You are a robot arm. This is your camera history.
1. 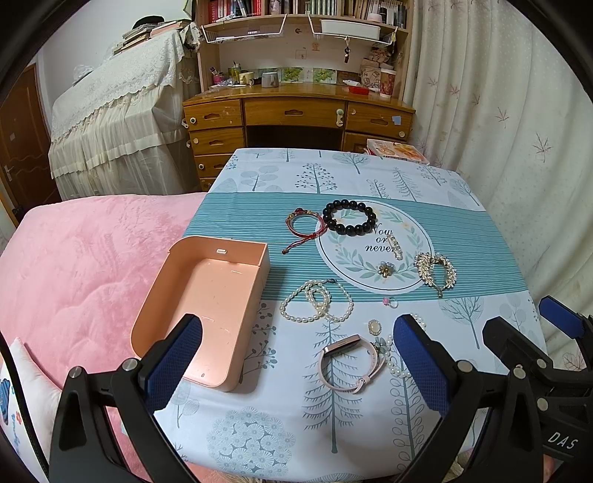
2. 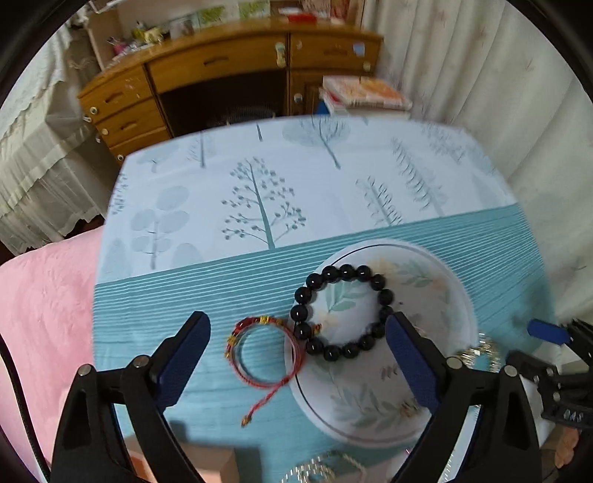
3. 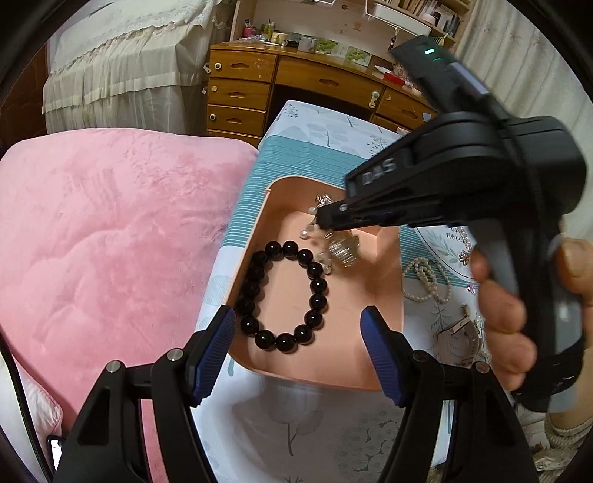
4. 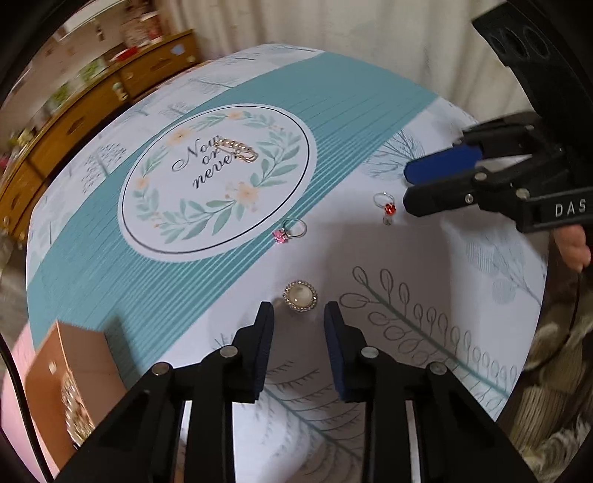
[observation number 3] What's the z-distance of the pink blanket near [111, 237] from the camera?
About 31.4 centimetres
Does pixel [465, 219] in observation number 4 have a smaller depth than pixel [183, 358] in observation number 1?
No
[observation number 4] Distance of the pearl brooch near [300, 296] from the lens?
About 13.4 centimetres
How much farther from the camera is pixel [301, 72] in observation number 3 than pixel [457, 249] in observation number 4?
65.0 centimetres
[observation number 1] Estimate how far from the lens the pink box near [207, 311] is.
About 26.7 centimetres
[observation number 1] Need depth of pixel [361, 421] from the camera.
About 18.3 centimetres
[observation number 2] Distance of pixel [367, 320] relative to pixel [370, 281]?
About 3.6 centimetres
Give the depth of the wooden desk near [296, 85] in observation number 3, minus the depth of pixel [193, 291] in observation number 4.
71.2 centimetres
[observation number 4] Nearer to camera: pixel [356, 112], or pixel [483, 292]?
Pixel [483, 292]
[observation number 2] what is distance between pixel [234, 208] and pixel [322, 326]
About 15.0 centimetres
